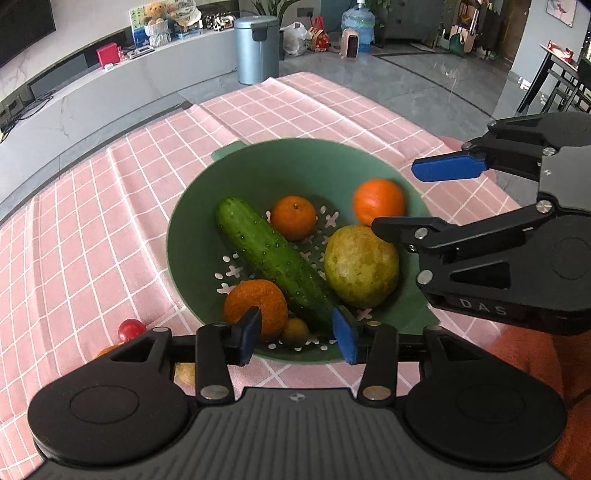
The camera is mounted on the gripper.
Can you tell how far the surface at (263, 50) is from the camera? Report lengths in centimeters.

116.4

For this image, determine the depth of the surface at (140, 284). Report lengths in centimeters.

23.9

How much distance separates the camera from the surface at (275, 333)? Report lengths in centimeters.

18.3

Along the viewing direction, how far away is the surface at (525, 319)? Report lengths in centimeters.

7.1

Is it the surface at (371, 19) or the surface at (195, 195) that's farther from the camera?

surface at (371, 19)

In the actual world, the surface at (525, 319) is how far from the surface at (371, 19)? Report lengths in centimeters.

242.0

